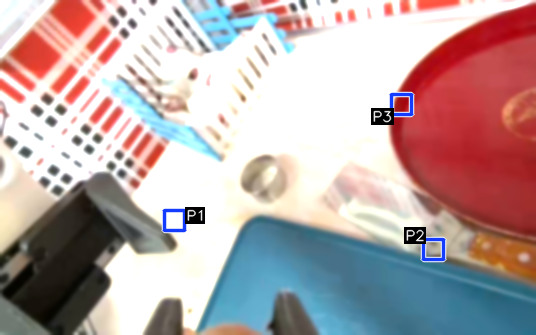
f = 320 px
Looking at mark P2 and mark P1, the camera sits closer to mark P2.
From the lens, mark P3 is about 47.3 centimetres away.
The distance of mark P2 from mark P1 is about 43.5 centimetres.
